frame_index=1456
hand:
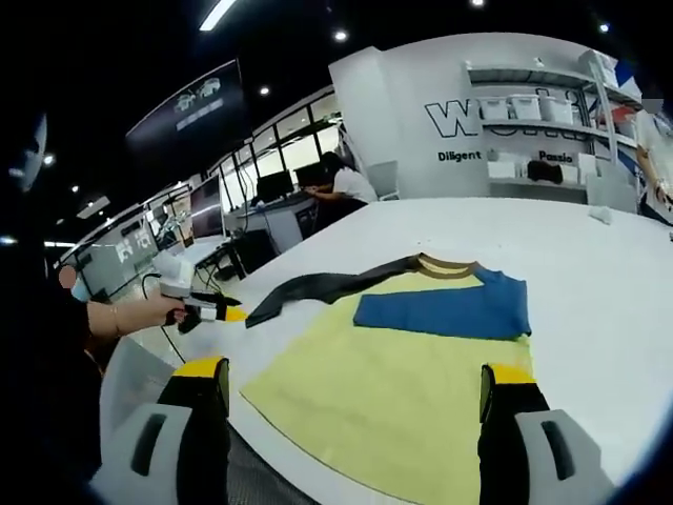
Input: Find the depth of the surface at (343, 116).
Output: ~2.37 m
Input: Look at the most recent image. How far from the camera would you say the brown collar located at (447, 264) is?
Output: ~0.45 m
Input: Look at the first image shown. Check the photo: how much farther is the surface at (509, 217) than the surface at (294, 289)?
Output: ~0.14 m
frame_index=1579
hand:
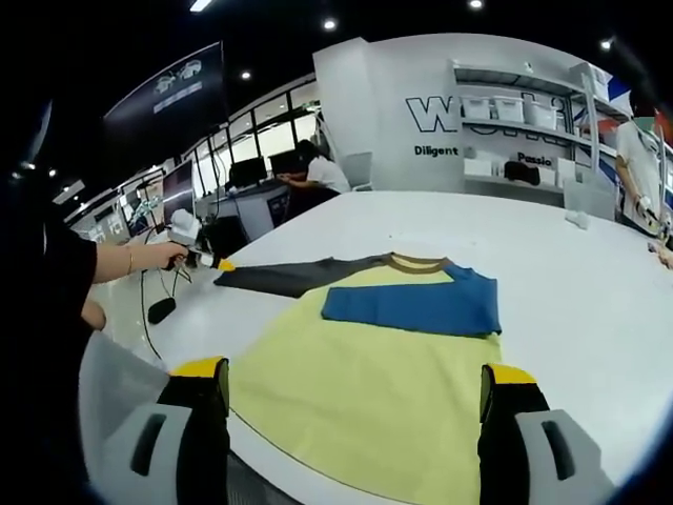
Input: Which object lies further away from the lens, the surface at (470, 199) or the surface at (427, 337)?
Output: The surface at (470, 199)
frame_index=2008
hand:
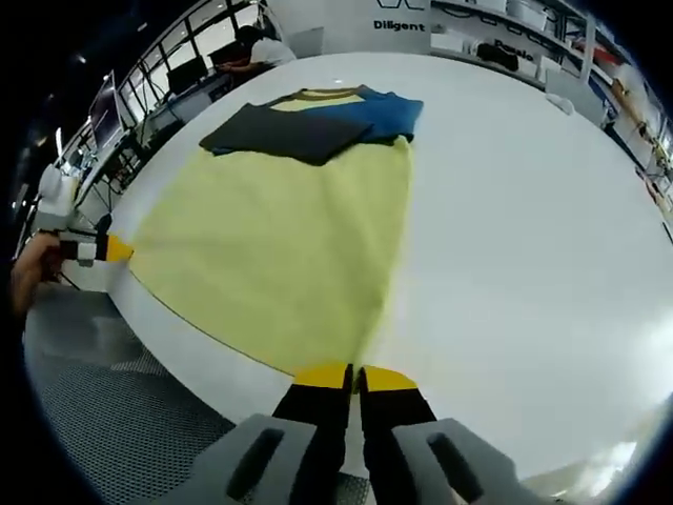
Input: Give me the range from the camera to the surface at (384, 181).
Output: ~0.18 m
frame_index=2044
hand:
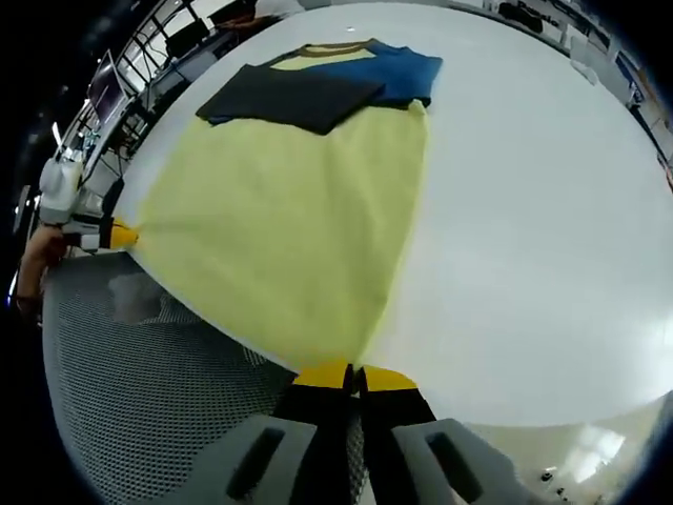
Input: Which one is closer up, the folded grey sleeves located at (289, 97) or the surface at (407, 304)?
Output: The surface at (407, 304)
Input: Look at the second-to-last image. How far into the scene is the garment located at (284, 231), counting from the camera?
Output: ~0.17 m
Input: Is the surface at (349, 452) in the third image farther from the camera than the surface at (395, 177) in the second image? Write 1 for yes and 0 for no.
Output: 0
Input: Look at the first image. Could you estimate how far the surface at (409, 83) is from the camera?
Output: ~1.97 m
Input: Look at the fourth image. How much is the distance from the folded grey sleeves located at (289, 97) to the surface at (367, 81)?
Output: ~0.09 m
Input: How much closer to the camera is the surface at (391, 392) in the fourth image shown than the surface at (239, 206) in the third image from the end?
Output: 2.20 m
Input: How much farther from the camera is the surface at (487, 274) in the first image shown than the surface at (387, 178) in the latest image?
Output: 0.23 m
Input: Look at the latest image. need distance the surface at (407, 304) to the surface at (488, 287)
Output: ~0.05 m
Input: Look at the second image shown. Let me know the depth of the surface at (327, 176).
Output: ~2.10 m
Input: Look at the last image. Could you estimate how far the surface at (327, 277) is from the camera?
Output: ~0.14 m
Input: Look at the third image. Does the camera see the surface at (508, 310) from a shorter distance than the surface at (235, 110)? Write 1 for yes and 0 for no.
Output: 1
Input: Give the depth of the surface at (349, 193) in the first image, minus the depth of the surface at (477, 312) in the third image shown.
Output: 2.03 m
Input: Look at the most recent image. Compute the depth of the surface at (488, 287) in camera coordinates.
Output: ~0.12 m
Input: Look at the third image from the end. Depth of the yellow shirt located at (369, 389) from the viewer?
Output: ~0.23 m
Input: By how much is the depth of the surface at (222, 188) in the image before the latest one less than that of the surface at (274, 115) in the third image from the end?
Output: 3.08 m
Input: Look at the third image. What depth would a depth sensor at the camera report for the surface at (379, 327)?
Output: ~0.13 m
